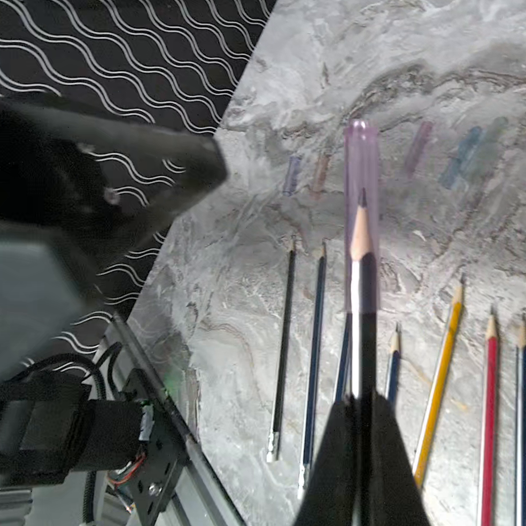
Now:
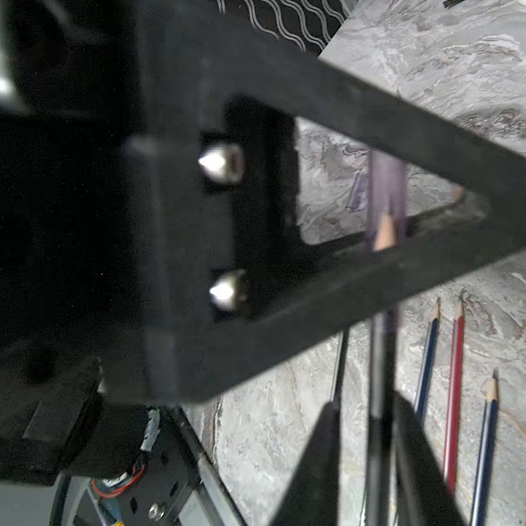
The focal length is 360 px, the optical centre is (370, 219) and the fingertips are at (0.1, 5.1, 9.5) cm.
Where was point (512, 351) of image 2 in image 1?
[412, 304]
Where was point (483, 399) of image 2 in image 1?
[389, 351]
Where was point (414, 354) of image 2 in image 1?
[339, 320]
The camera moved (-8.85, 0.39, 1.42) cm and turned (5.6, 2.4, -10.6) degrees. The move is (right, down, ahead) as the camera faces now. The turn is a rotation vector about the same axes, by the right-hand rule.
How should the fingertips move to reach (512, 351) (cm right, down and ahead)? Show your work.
Match in image 1: (412, 304)
Lens distortion: small
Corrected for the turn = (412, 304) rotated by (-5.6, -2.4, 10.6) degrees = (378, 347)
Parallax in x = 378 - 512 = -134 px
Pixels from centre = 378 - 370 = 8 px
Depth = (focal length · move right - pixels from centre · move ahead) / parallax = (360 · (-8.85) - 8 · 1.42) / (-134) = (-3186 - 11.36) / (-134) = -3197.36 / (-134) = 23.9 cm
Right of the camera ≈ 9.5 cm
Down from the camera ≈ 8.2 cm
Offset = (right, down, depth) - fingertips = (9.5, 8.2, 23.9) - (0.1, 5.1, 9.5) = (9.4, 3.1, 14.4) cm
Between the fingers? no
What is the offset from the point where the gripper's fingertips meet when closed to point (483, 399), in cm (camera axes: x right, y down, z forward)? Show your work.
Match in image 1: (389, 351)
Lens distortion: small
Corrected for the turn = (389, 351) rotated by (-5.6, -2.4, 10.6) degrees = (345, 392)
Parallax in x = 345 - 483 = -138 px
Pixels from centre = 345 - 370 = -25 px
Depth = (focal length · move right - pixels from centre · move ahead) / parallax = (360 · (-8.85) - (-25) · 1.42) / (-138) = (-3186 - (-35.5)) / (-138) = -3150.5 / (-138) = 22.8 cm
Right of the camera ≈ 7.2 cm
Down from the camera ≈ 10.7 cm
Offset = (right, down, depth) - fingertips = (7.2, 10.7, 22.8) - (0.1, 5.1, 9.5) = (7.1, 5.6, 13.3) cm
Between the fingers? no
